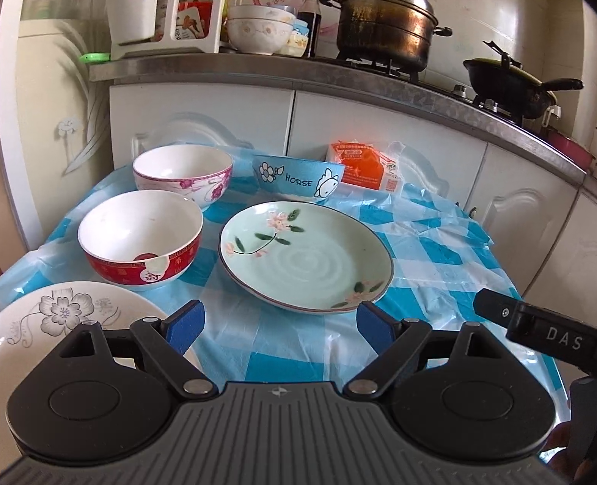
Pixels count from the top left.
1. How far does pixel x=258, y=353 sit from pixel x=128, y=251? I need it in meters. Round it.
0.16 m
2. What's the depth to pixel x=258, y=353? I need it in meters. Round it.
0.20 m
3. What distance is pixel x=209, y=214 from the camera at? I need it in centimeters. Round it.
33 cm
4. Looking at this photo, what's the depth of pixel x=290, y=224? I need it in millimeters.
326 mm
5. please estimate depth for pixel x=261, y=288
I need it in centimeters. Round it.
24 cm
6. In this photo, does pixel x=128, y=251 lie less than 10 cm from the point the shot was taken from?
no
